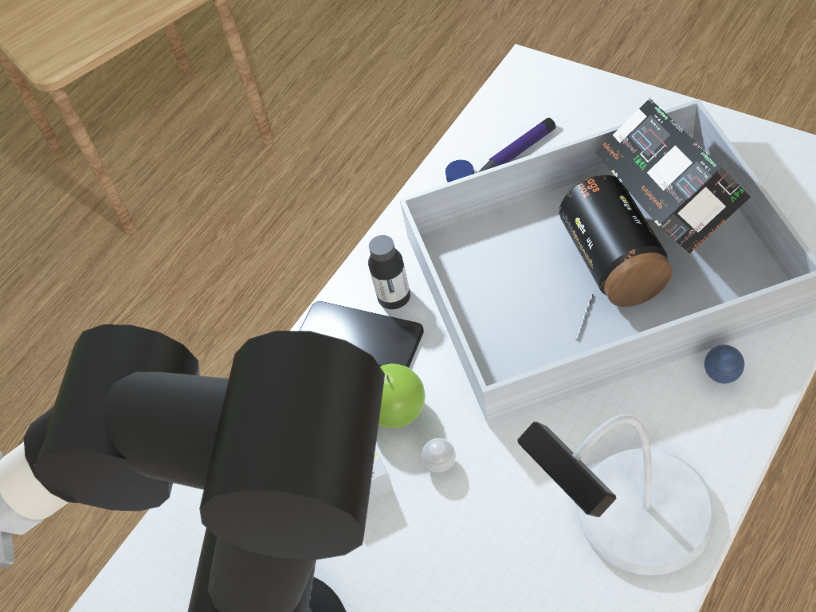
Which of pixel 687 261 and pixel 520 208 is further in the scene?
pixel 520 208

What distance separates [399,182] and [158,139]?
0.622 metres

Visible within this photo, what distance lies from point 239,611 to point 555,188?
0.725m

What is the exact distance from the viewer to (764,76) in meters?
2.403

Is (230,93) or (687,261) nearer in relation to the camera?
(687,261)

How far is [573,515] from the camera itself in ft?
3.677

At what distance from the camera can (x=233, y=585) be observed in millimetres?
840

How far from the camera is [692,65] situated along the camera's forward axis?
245.4cm

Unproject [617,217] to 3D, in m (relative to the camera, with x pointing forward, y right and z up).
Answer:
(1.232, 0.243, 0.103)

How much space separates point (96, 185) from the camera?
249.2cm

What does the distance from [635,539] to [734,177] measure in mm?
485

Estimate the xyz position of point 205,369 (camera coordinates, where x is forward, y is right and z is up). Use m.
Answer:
(2.140, -0.405, -0.127)

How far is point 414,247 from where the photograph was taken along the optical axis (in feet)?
4.358

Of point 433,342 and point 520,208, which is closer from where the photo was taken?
point 433,342

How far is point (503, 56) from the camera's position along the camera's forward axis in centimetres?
256.0

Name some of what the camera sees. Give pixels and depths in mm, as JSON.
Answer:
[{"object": "bottle", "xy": [388, 272], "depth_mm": 1253}, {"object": "jar", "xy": [615, 241], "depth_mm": 1215}]

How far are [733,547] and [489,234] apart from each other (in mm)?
785

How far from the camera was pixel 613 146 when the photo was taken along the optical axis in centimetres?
130.2
